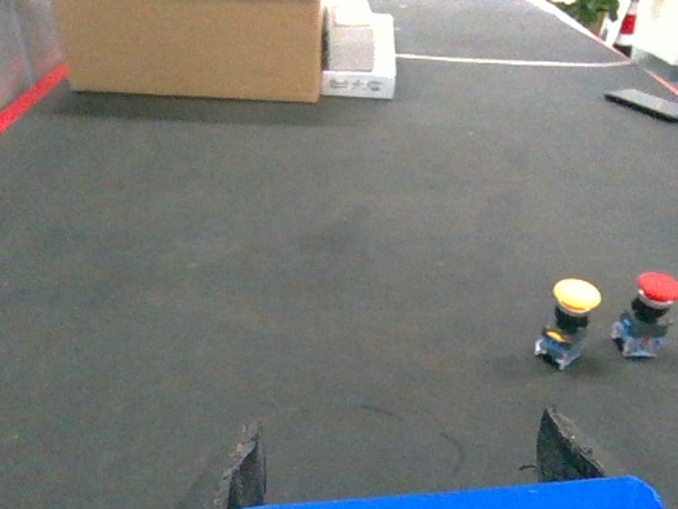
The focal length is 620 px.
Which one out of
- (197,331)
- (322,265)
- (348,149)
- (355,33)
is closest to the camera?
(197,331)

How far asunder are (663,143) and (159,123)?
0.867 metres

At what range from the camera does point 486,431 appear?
0.502 m

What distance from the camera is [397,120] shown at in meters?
1.129

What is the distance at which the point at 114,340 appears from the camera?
58.9 centimetres

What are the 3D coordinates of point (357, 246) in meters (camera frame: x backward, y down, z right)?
(-0.751, -0.008, 0.022)

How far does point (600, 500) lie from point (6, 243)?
2.584ft

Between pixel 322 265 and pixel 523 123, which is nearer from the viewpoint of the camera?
pixel 322 265

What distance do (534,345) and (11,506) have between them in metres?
0.463

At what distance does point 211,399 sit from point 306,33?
0.776m

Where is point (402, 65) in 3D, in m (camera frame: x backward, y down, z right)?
(-1.430, -0.421, 0.141)

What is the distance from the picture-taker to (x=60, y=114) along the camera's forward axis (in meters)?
1.088

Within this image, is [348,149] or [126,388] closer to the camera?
[126,388]

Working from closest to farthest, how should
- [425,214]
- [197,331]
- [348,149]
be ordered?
[197,331] < [425,214] < [348,149]

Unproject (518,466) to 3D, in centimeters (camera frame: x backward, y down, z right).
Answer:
(-47.1, 16.5, 14.0)

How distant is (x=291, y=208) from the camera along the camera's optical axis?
829 mm

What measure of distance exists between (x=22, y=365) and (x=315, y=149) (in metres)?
0.576

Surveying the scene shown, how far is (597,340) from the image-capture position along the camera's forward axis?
23.93 inches

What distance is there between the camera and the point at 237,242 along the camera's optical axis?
0.753m

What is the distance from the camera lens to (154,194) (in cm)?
85.1

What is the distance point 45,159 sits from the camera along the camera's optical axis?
0.935 metres

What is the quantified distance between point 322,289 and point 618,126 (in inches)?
30.32

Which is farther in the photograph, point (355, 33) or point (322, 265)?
point (355, 33)
